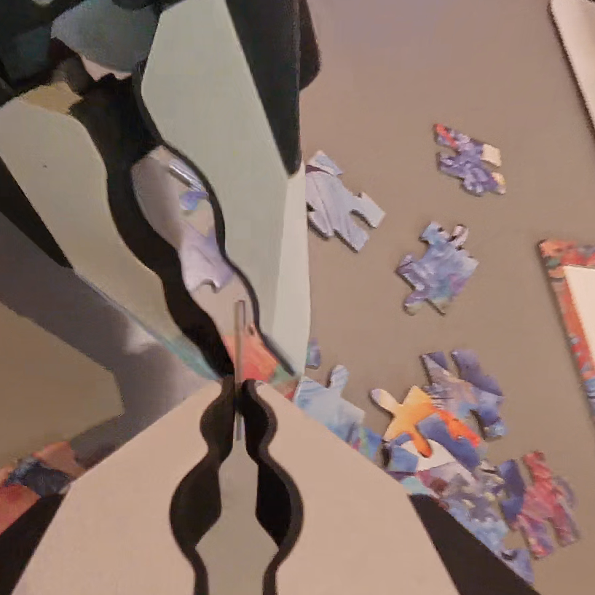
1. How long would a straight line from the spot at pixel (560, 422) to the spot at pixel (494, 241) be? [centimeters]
~10.8 cm.
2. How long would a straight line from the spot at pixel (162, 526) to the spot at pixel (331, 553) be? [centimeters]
~2.5 cm.
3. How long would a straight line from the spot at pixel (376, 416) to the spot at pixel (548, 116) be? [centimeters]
~28.4 cm.
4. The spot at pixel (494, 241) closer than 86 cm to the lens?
Yes.
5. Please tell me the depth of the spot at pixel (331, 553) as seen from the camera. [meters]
~0.078 m.
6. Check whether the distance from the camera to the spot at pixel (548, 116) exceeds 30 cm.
Yes.
